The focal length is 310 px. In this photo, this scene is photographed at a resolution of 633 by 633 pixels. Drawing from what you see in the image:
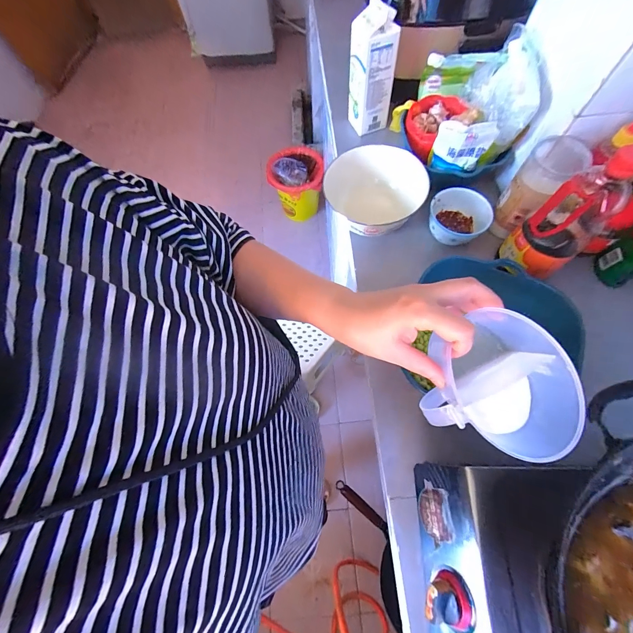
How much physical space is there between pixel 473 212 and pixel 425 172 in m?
0.126

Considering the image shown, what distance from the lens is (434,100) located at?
0.647 meters

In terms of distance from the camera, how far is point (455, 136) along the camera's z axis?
55.3 centimetres

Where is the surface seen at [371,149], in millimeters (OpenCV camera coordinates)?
(111, -337, 616)

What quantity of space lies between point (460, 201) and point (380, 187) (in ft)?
0.535

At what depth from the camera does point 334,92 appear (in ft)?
4.356

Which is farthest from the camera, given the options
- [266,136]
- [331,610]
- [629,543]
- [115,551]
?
[266,136]

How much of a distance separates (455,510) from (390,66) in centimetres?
78.7

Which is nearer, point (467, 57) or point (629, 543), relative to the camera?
point (629, 543)

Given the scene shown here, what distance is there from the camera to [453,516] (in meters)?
0.385

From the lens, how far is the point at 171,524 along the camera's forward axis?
168mm

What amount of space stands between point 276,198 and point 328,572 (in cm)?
171.8

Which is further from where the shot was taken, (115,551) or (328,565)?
(328,565)

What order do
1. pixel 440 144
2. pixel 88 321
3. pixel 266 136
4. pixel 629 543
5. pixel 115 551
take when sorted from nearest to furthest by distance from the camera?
1. pixel 115 551
2. pixel 88 321
3. pixel 629 543
4. pixel 440 144
5. pixel 266 136

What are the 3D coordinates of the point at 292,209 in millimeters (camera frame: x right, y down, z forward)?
(-116, -509, 1458)

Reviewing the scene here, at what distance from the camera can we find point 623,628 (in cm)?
27.4

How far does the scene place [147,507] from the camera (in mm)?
163

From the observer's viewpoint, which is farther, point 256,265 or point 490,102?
point 490,102

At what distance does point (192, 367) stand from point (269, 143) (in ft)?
6.070

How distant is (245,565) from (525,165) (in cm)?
66.2

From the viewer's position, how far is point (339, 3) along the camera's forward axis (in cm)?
100.1

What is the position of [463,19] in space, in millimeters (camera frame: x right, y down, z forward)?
(288, -583, 600)

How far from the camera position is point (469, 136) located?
1.784 ft
